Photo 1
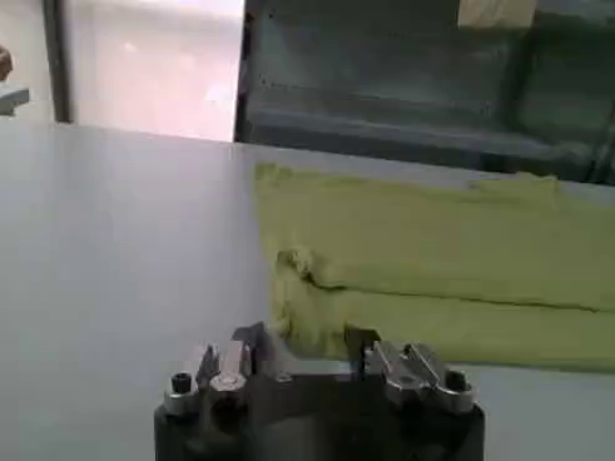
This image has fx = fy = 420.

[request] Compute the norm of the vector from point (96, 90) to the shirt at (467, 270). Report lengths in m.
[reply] ~1.629 m
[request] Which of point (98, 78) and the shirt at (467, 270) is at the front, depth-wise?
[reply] The shirt at (467, 270)
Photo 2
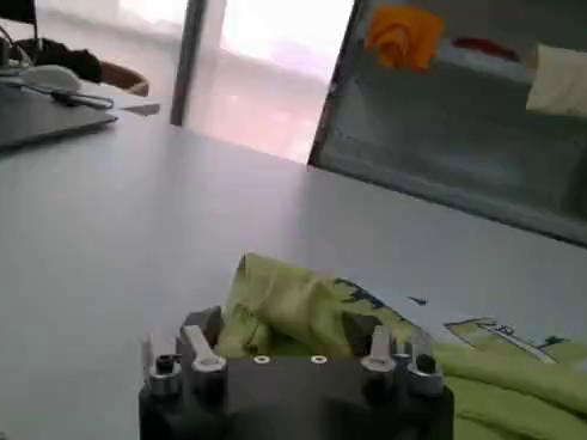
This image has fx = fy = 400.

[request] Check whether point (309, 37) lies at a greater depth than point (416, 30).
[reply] Yes
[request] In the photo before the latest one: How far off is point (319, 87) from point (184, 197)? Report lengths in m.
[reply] ~1.146 m
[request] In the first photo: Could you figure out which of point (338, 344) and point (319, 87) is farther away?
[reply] Point (319, 87)
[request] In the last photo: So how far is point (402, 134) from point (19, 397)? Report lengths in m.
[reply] ~1.515 m
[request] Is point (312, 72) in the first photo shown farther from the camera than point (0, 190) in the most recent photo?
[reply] Yes
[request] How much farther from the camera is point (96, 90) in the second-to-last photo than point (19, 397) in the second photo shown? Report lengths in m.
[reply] 1.392 m
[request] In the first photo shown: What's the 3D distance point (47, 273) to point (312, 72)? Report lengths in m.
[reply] ~1.282 m
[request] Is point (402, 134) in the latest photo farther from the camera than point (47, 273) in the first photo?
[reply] Yes
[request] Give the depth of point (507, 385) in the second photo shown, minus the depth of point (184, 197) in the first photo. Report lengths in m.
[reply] -0.141 m
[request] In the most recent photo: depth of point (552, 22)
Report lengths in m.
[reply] ~1.380 m
